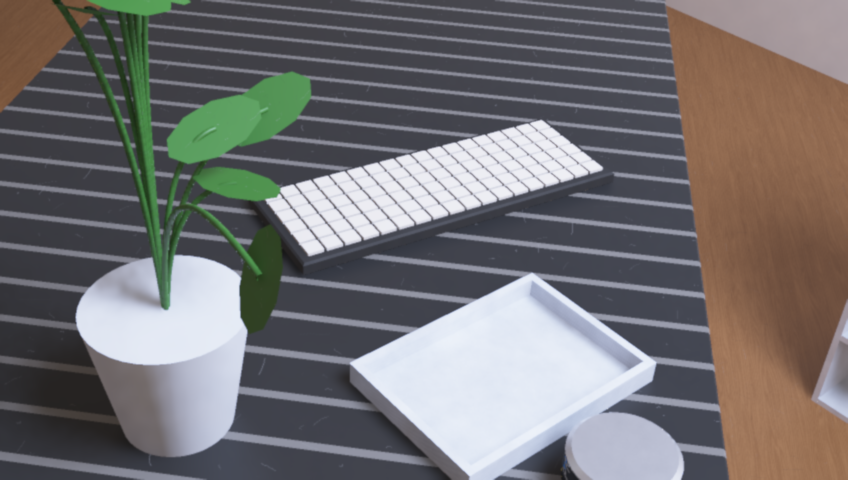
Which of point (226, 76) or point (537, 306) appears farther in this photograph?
point (226, 76)

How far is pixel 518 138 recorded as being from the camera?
114.7cm

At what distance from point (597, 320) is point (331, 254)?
249 millimetres

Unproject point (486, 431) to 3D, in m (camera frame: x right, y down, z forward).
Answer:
(0.048, 0.147, 0.810)

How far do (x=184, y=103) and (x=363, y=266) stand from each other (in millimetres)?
368

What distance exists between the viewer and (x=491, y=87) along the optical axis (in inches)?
50.29

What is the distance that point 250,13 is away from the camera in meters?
1.419

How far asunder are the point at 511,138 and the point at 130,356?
1.854ft

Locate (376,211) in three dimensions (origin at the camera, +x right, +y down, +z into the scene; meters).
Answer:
(-0.046, -0.028, 1.021)

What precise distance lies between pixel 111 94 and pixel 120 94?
0.616m

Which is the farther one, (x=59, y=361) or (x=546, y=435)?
(x=59, y=361)

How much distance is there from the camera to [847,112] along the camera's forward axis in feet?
10.385

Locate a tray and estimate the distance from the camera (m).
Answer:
(500, 378), 0.859 m

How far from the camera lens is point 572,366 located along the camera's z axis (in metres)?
0.874

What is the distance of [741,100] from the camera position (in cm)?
319.6

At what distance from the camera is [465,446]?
797 mm

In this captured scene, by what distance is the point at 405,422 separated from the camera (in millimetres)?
800
